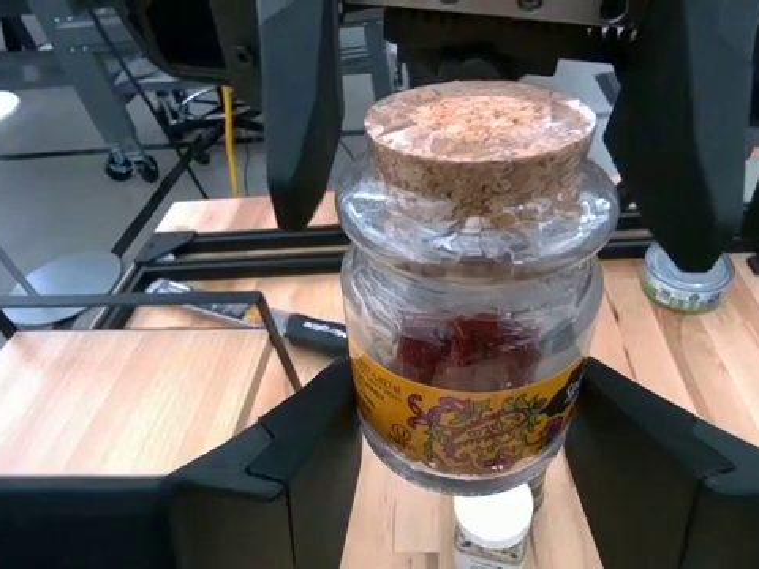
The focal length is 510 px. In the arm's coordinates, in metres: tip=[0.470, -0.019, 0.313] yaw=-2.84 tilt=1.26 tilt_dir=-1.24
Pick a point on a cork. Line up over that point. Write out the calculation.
Cork: pixel (479, 147)
Spot straight below the gripper: (465, 379)
Offset right in the image ≈ 0.003 m
Offset up in the image ≈ -0.018 m, ignoring height (the point only appears above the landing spot because of the viewpoint)
Image right, in the arm's axes = (cos(yaw), sin(yaw)) = (cos(-2.84), sin(-2.84)) = (-0.955, -0.297)
Image up, in the arm's axes = (-sin(yaw), cos(yaw)) = (0.297, -0.955)
Move = offset right * image right + offset up * image up = 0.003 * (-0.955, -0.297) + (-0.018) * (0.297, -0.955) = (-0.008, 0.016) m
Goal = tip + move = (0.470, -0.019) + (-0.008, 0.016) = (0.462, -0.003) m
Distance to move = sqrt((-0.008)^2 + 0.016^2) = 0.018 m
Already lined up (within 0.02 m)? 0.018 < 0.02, so yes
